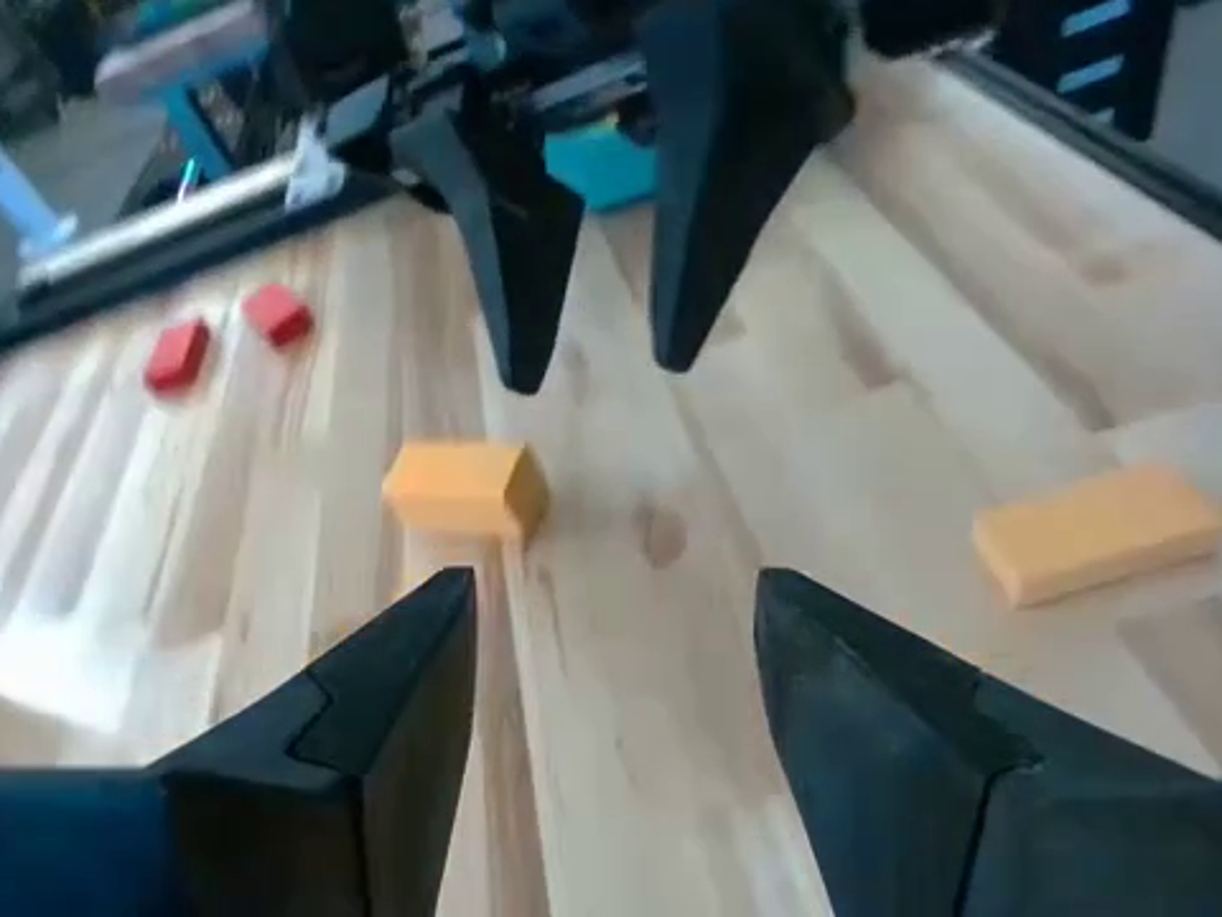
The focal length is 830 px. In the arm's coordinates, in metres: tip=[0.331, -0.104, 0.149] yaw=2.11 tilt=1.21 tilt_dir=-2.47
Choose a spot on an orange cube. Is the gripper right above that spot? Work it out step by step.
Orange cube: at (464, 485)
Going straight down, the gripper lands: below the image
Gap right in the image ~ -0.087 m
Gap up in the image ~ 0.173 m
Image right, in the arm's axes = (cos(yaw), sin(yaw)) = (cos(2.11), sin(2.11)) = (-0.513, 0.858)
Image up, in the arm's axes = (-sin(yaw), cos(yaw)) = (-0.858, -0.513)
Move = gap right * image right + gap up * image up = -0.087 * (-0.513, 0.858) + 0.173 * (-0.858, -0.513) = (-0.104, -0.163) m
Target = tip + move = (0.331, -0.104) + (-0.104, -0.163) = (0.227, -0.267) m
Length of the move = sqrt((-0.104)**2 + (-0.163)**2) = 0.193 m
Lined up (within 0.02 m)? 0.193 >= 0.02, so no
